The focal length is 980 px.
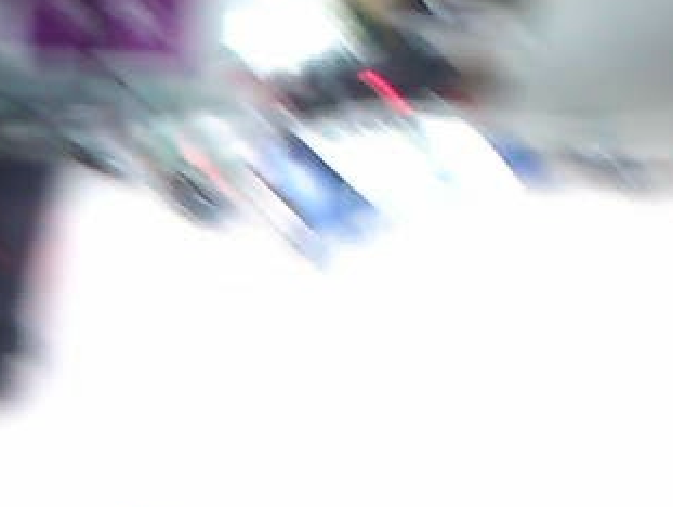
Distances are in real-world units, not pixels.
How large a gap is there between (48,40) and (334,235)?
0.711 ft

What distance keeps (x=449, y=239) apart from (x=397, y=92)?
4.61 inches

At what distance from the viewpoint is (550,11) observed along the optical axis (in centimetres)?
66.7

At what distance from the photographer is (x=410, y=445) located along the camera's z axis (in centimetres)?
52.5

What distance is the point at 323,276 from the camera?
61.1cm

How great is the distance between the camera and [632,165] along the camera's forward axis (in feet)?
2.40

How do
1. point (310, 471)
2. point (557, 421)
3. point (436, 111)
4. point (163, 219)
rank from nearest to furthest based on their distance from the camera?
point (310, 471) < point (557, 421) < point (163, 219) < point (436, 111)

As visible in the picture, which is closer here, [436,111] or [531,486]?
[531,486]

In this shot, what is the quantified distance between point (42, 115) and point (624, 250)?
397mm

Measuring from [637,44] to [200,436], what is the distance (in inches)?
16.27

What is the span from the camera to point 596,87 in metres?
0.72

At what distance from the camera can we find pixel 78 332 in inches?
21.21

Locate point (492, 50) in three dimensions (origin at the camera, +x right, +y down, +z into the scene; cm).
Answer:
(11.7, -15.3, 74.6)

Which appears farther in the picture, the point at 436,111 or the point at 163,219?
the point at 436,111

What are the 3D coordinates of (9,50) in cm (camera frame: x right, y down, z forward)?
(-20.4, -12.6, 59.1)

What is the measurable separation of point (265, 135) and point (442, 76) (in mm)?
137

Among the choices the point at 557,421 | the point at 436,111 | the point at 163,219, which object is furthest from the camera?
the point at 436,111

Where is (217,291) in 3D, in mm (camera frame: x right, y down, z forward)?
(-71, 23, 583)

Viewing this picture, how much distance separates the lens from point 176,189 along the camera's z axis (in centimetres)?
63.7

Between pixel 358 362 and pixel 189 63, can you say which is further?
pixel 189 63

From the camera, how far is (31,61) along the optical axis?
59.9 centimetres

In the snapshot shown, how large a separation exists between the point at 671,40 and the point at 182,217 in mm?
361

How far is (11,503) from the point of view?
45.3 centimetres
